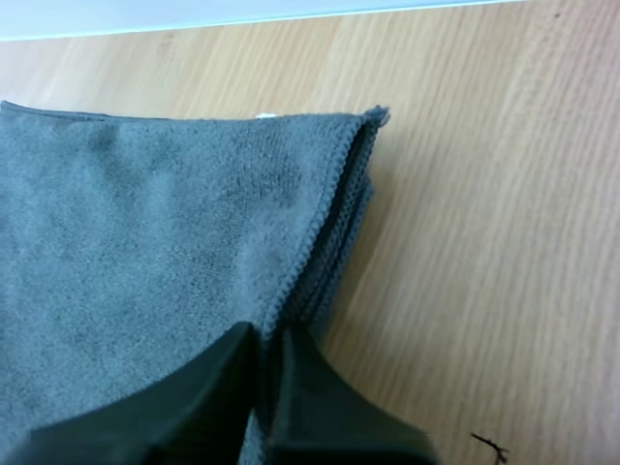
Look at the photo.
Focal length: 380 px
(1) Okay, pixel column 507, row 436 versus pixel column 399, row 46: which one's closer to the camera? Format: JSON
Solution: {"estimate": "pixel column 507, row 436"}
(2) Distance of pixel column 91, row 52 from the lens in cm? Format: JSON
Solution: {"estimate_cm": 28.9}
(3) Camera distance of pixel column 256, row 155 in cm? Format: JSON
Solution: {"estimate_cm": 15.0}
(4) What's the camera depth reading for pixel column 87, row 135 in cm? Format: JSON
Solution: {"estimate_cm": 21.3}
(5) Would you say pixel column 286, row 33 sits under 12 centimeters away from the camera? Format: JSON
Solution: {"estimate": false}
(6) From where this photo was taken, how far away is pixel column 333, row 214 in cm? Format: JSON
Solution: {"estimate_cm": 12.6}
